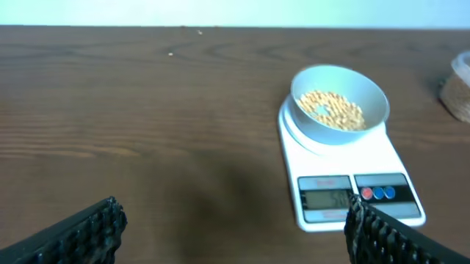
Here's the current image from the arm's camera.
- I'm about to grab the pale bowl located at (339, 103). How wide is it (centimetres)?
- ~11.8 centimetres.
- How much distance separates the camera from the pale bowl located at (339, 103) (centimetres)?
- ~33.9 centimetres.
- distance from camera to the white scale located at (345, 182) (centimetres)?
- ~29.2 centimetres.
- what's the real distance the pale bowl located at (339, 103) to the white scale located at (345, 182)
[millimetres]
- ~115 millimetres.
